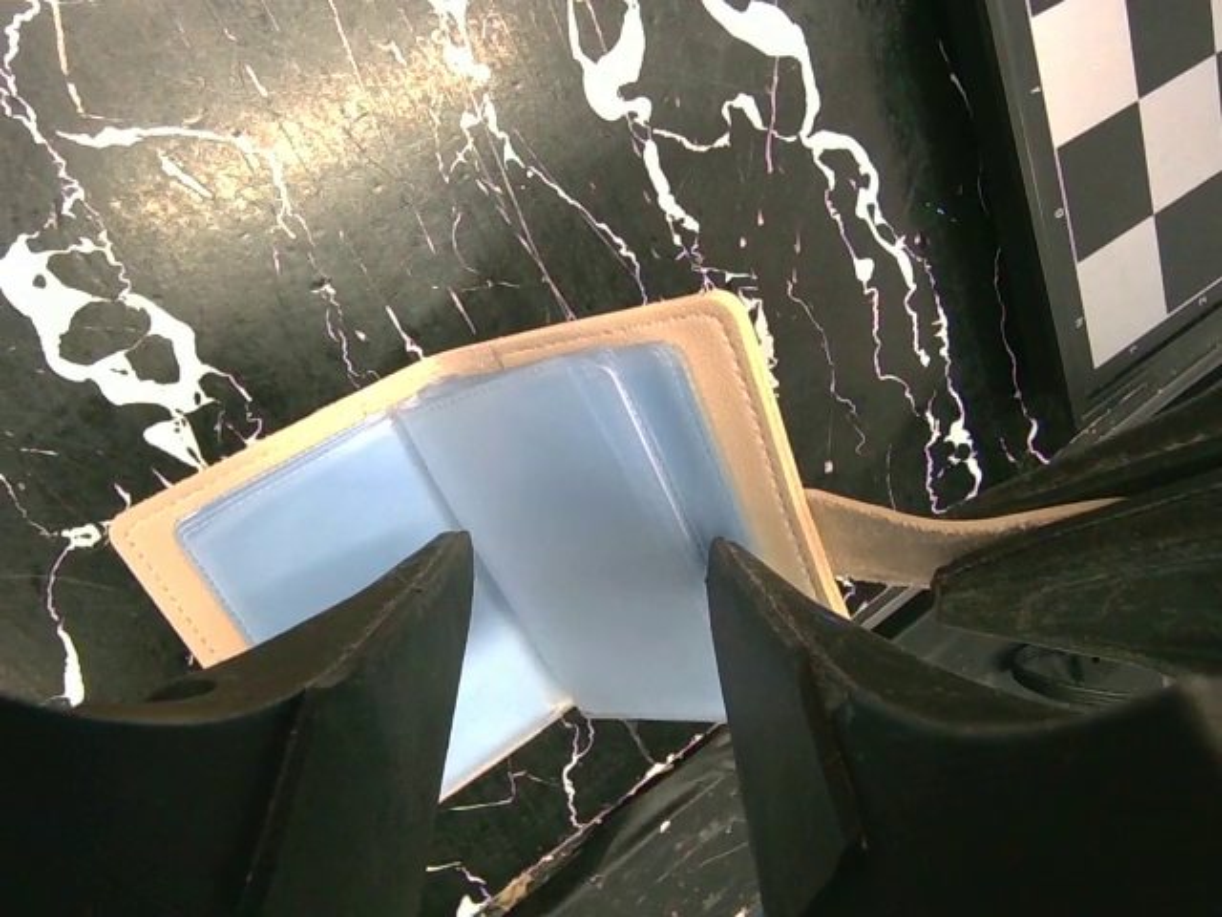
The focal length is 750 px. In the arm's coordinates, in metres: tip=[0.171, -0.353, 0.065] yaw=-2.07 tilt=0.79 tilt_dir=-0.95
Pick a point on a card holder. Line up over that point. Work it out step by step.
Card holder: at (579, 469)
Where the gripper would land: (558, 535)
Gap right in the picture ≈ 0.002 m
Gap up in the picture ≈ 0.016 m
Picture right, in the arm's axes = (cos(yaw), sin(yaw)) = (cos(-2.07), sin(-2.07)) = (-0.479, -0.878)
Picture up, in the arm's axes = (-sin(yaw), cos(yaw)) = (0.878, -0.479)
Move = gap right × picture right + gap up × picture up = 0.002 × (-0.479, -0.878) + 0.016 × (0.878, -0.479) = (0.013, -0.009) m
New position = tip + move = (0.171, -0.353) + (0.013, -0.009) = (0.184, -0.362) m
Length of the move = √(0.013² + (-0.009)²) = 0.016 m
Already lined up (within 0.02 m)? 0.016 < 0.02, so yes
